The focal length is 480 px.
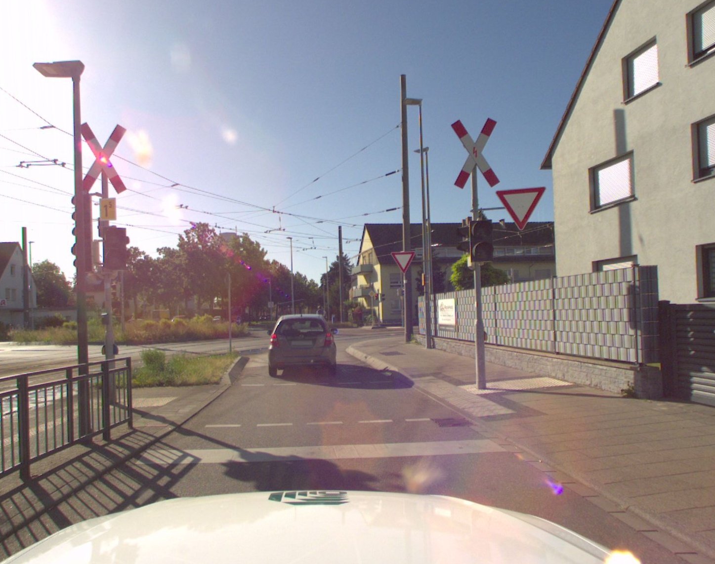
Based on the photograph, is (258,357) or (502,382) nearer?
(502,382)

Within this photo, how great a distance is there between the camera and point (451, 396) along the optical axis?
8467 millimetres

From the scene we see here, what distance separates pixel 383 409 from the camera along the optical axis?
7546 millimetres

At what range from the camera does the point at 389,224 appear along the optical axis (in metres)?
58.9

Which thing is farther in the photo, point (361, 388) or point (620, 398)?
point (361, 388)

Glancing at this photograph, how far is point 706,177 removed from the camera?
12.6m

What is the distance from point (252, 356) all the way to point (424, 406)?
10919 mm

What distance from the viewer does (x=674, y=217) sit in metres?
13.5

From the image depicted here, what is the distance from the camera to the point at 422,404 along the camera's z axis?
788 centimetres

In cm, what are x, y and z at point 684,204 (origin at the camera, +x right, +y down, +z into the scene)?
(801, -187, 1319)

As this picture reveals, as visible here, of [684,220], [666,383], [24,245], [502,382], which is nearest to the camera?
[666,383]

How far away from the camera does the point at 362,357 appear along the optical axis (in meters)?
15.6

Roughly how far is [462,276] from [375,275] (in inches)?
1423

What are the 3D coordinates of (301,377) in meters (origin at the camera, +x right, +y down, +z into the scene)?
(-1.41, 2.28, 11.30)

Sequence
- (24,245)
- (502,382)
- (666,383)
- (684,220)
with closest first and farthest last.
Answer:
(666,383)
(502,382)
(684,220)
(24,245)

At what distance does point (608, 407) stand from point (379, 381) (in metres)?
4.74

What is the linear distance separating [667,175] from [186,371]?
13.3m

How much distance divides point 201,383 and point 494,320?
7204mm

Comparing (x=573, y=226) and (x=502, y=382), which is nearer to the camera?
(x=502, y=382)

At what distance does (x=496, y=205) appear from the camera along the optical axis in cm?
882

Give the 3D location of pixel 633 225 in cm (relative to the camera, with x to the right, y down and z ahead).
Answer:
(765, -152, 1474)

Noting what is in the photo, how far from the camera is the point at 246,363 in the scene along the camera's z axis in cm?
1468

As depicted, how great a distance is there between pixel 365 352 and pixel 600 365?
8919 mm
